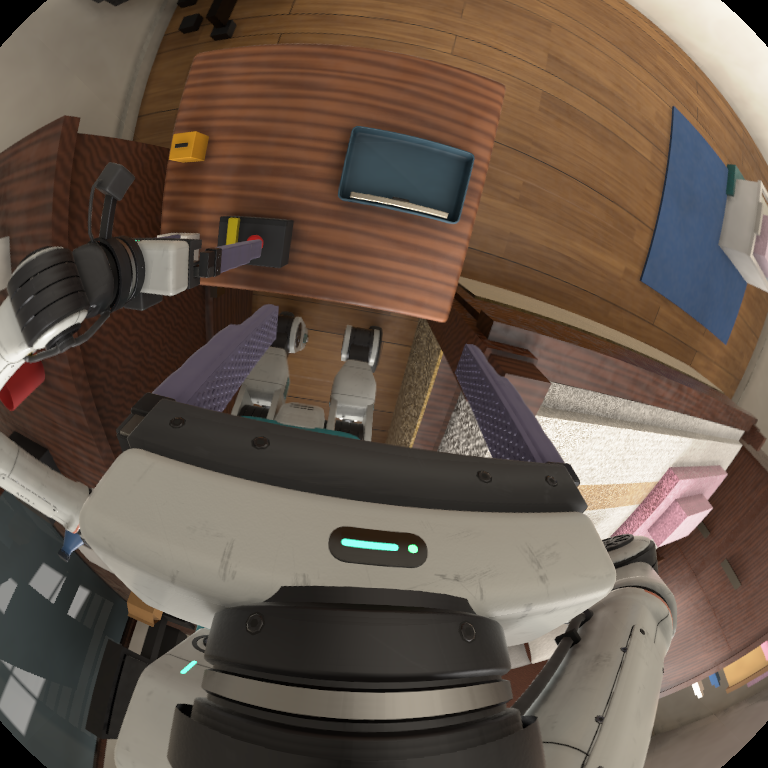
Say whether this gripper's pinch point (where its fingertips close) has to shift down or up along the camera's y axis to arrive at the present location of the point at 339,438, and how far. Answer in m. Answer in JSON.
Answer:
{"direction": "down", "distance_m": 0.044}

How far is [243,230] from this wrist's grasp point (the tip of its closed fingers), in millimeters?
375

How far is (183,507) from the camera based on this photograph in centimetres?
4.8

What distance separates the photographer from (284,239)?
1.429ft

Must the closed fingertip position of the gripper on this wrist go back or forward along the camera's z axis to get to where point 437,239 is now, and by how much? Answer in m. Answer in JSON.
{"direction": "forward", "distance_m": 0.284}

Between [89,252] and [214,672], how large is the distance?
0.273 metres

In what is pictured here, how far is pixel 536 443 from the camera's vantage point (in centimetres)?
11.6

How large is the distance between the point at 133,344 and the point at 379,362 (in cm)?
110.7

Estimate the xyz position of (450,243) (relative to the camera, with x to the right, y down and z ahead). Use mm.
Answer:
(117, -246, 493)

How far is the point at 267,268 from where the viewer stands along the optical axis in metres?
0.501

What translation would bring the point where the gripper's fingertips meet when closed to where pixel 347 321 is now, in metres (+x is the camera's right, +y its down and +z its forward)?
(-0.158, -0.256, 1.177)

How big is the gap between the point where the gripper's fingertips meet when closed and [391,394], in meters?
1.385

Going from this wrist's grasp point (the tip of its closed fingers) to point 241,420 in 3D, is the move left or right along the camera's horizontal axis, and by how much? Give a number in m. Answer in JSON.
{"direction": "left", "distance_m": 0.028}

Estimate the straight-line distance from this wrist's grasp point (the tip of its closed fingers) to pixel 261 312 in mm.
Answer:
74

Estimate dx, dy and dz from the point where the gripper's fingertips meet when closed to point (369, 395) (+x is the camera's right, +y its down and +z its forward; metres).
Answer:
(-0.031, 0.062, 0.643)

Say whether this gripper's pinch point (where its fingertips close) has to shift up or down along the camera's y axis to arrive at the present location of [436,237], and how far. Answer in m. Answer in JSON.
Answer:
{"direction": "up", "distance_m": 0.224}

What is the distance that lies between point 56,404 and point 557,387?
1115 mm

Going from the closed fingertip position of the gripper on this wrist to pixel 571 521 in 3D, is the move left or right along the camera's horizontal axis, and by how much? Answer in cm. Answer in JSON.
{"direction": "right", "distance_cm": 5.9}

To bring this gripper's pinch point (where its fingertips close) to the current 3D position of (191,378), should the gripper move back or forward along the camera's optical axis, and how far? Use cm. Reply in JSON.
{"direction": "back", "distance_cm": 10.5}

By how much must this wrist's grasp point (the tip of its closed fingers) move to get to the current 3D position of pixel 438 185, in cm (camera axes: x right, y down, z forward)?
(10.1, -30.3, 23.2)
